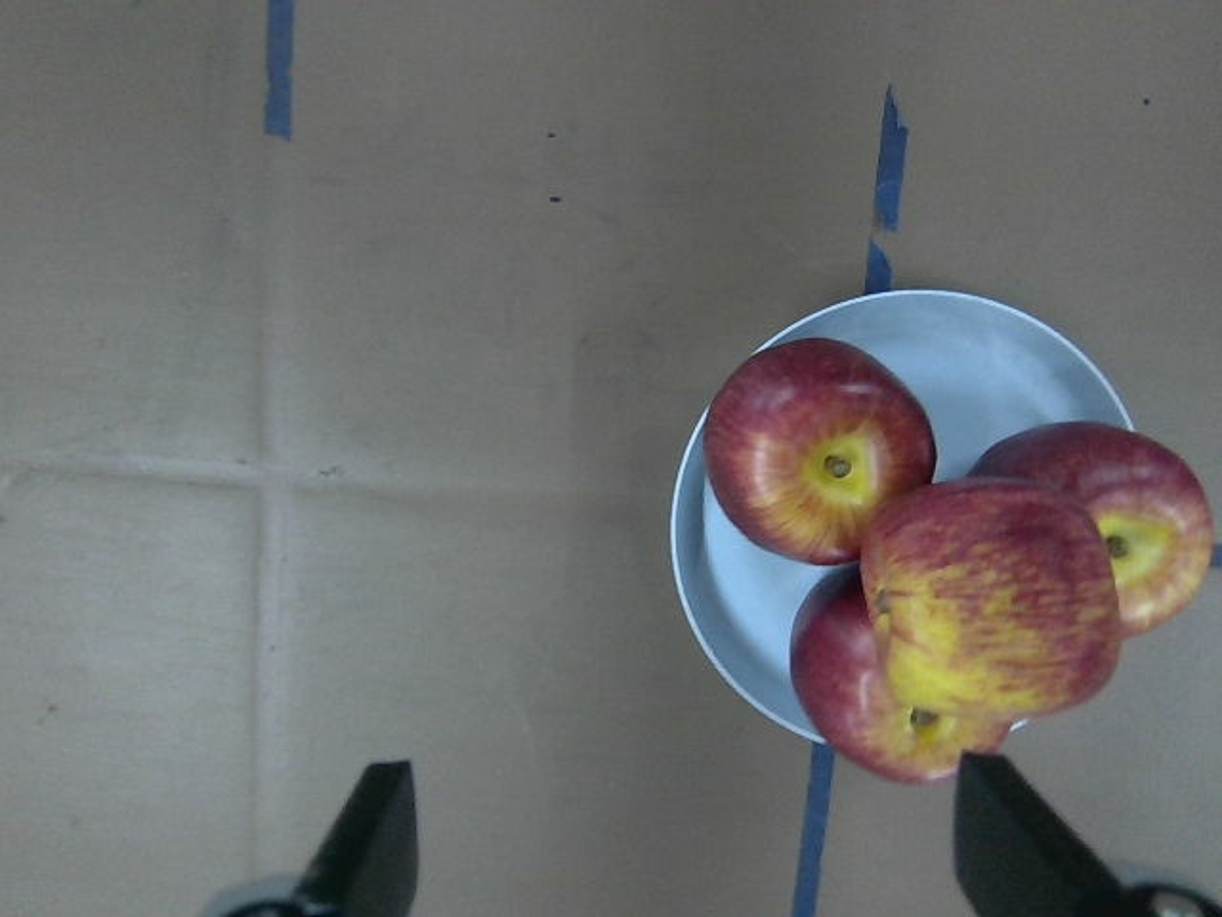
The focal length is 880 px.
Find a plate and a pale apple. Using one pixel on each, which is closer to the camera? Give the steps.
Plate: pixel (990, 373), depth: about 34.7 cm
Pale apple: pixel (986, 572), depth: about 24.2 cm
Comparison: 24.2 < 34.7
Answer: pale apple
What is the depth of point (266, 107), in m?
0.338
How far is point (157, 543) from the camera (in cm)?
36.2
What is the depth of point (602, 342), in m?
0.349
